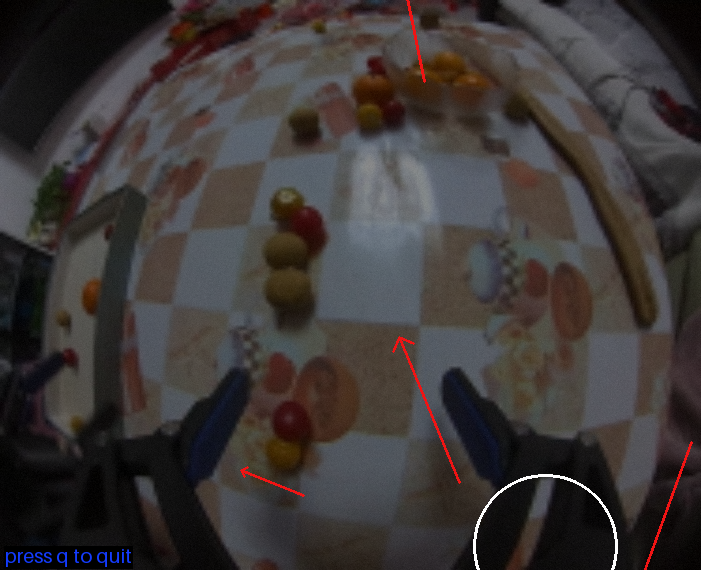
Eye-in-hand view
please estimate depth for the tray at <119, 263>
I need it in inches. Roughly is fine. 8 inches.
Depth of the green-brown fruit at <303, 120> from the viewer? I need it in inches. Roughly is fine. 7 inches.
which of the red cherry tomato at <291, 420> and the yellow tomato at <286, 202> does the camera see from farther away The yellow tomato.
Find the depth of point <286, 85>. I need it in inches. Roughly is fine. 9 inches.
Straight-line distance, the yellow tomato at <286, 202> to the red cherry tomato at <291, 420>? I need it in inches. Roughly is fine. 5 inches.
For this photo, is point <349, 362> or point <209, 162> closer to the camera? Point <349, 362>.
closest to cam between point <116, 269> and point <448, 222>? Point <448, 222>.
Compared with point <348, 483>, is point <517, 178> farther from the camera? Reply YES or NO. YES.
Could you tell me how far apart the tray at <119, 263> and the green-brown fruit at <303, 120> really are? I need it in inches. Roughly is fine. 9 inches.
